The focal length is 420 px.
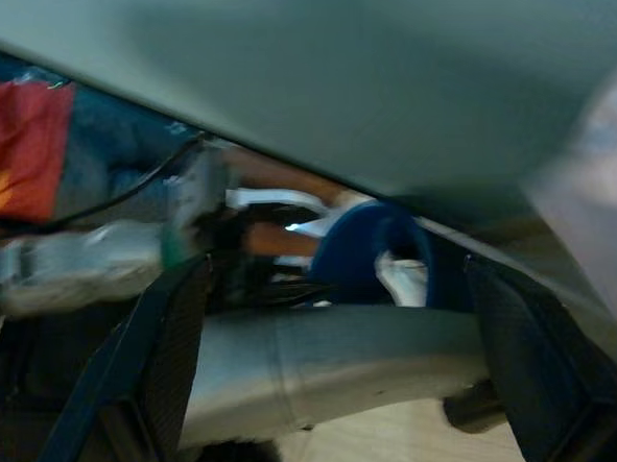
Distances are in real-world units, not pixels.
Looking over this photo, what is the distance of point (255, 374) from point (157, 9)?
0.301 meters

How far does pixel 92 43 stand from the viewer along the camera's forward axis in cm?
37.5

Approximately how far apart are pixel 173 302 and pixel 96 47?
0.388 m

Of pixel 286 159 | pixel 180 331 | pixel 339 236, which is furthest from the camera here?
pixel 339 236

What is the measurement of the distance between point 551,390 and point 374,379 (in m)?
0.253

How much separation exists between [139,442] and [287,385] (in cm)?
24.2

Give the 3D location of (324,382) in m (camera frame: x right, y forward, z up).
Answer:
(0.011, 0.305, -0.108)

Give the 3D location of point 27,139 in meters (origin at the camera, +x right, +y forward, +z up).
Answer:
(-0.678, 0.998, 0.222)

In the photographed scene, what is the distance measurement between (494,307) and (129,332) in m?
0.076

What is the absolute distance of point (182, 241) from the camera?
0.961 feet

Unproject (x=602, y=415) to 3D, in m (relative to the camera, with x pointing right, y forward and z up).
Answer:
(0.046, 0.067, -0.029)

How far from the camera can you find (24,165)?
3.264ft

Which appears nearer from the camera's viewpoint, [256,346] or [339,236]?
[256,346]

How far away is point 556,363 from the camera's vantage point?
74 mm

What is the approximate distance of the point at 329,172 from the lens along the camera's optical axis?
61.4cm

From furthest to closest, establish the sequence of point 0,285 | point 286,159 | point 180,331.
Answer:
point 286,159 > point 0,285 > point 180,331

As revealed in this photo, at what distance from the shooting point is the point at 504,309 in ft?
0.298

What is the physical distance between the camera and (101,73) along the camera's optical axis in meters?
0.409

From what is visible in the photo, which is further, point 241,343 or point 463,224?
point 463,224

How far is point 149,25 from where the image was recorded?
0.355 metres

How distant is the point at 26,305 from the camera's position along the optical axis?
289mm

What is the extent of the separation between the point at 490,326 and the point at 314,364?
0.224 m
